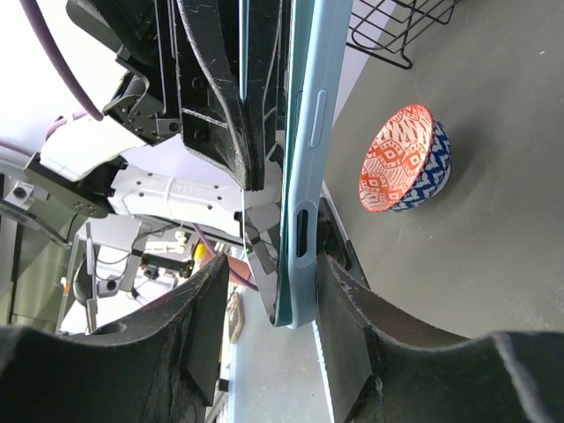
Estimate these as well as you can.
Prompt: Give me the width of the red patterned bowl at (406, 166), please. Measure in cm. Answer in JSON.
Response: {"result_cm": 11.2}

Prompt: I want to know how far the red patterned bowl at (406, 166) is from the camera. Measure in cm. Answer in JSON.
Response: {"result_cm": 39.9}

